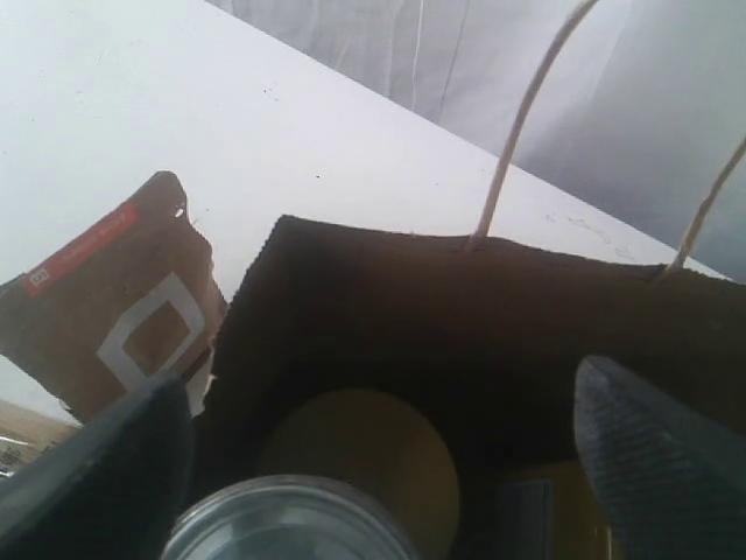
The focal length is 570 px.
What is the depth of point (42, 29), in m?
0.673
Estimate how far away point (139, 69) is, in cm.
64.4
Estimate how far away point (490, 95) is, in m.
0.676
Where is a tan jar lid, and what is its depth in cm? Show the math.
Position in the image: (363, 456)
Edge pixels: (288, 417), (459, 501)
Size in pixels = √((459 - 288)² + (501 - 417)²) = 191 px
Actual size ≈ 8.4 cm
Depth = focal length × actual size / size in pixels = 570 × 8.4 / 191 = 25.1 cm
